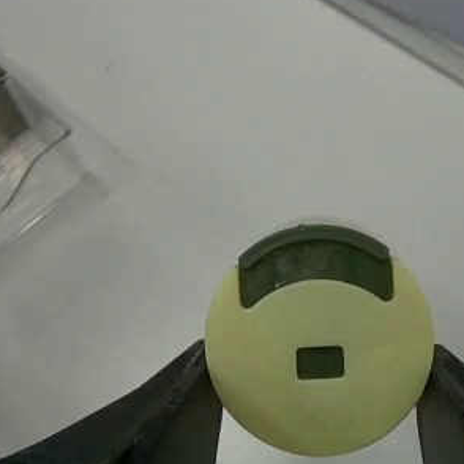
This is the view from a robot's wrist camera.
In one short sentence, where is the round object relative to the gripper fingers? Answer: It's between the two dark gripper fingers.
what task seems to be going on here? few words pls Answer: Gripping or handling a pale yellow disc-like item
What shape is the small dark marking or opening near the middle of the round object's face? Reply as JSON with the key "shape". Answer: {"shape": "rectangle"}
Compared to 1.4 inches, is the thing at x=321, y=363 wider? True or false? Answer: true
